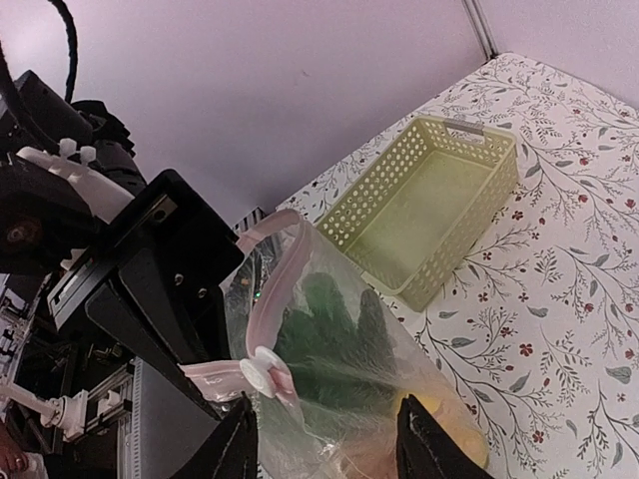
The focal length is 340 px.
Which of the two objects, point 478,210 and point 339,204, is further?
point 339,204

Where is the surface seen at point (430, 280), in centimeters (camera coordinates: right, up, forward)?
(14.2, -5.5, 42.3)

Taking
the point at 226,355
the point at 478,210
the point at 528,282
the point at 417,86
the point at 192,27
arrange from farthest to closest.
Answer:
the point at 417,86, the point at 192,27, the point at 478,210, the point at 528,282, the point at 226,355

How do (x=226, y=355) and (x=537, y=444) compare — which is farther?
(x=537, y=444)

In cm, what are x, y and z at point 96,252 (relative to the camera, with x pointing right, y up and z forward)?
(-10.6, -0.7, 13.7)

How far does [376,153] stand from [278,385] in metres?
0.662

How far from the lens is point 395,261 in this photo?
0.519m

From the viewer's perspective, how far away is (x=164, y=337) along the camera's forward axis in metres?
0.122

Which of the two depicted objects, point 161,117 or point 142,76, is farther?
point 161,117

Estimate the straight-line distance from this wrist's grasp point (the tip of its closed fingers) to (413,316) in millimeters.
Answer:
383

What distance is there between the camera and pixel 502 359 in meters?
0.345

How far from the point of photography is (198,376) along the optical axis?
0.382ft

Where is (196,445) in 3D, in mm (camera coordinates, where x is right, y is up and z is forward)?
(-231, -383, 520)

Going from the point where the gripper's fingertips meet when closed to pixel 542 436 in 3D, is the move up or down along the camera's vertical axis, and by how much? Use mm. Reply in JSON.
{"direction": "down", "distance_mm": 160}

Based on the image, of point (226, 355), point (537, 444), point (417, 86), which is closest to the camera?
point (226, 355)

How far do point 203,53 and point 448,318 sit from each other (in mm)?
646

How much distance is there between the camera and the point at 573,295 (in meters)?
0.330

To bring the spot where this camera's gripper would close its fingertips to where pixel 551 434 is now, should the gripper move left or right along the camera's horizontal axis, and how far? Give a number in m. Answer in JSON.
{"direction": "right", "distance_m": 0.244}

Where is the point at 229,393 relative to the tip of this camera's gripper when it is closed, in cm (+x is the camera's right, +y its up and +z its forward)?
(-3.6, -0.6, 2.3)

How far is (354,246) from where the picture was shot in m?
0.586

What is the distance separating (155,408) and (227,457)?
0.757m

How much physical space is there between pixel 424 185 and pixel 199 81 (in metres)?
0.491

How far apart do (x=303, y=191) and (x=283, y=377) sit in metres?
0.696

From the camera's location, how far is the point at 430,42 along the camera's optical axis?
68.1 centimetres

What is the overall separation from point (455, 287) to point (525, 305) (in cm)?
10.2

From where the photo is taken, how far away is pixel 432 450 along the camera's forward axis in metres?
0.062

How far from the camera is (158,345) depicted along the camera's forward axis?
0.121 m
